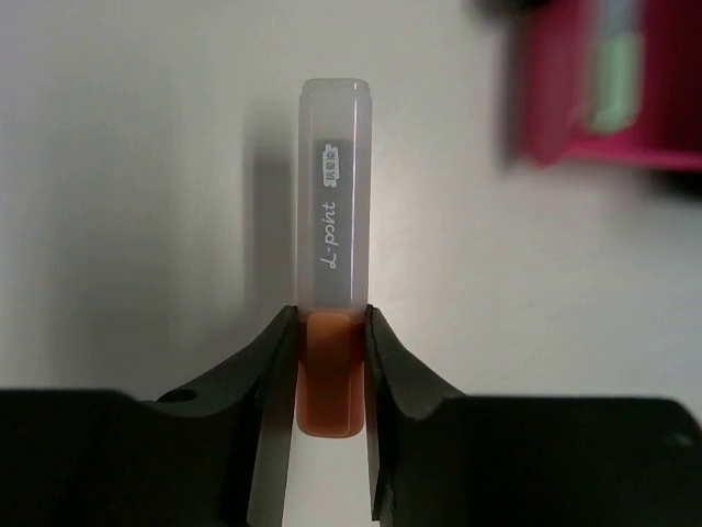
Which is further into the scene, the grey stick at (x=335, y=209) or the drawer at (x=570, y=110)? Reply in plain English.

Of the grey stick at (x=335, y=209) and the drawer at (x=570, y=110), the more distant from the viewpoint is the drawer.

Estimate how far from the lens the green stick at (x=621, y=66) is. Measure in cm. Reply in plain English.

In camera coordinates, the green stick at (x=621, y=66) has a depth of 22.0 centimeters.

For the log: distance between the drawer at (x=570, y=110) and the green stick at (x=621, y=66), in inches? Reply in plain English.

distance from the drawer at (x=570, y=110) to the green stick at (x=621, y=66) is roughly 2.0 inches

